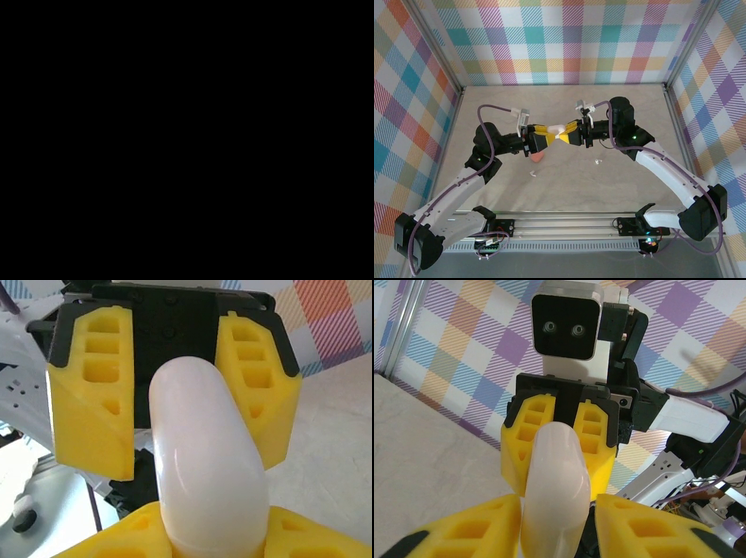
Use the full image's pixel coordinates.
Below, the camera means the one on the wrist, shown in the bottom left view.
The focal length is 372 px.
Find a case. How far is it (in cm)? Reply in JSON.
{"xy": [203, 473], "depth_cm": 6.6}
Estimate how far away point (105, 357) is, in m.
0.116
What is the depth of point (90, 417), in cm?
10.2
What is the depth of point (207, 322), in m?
0.166
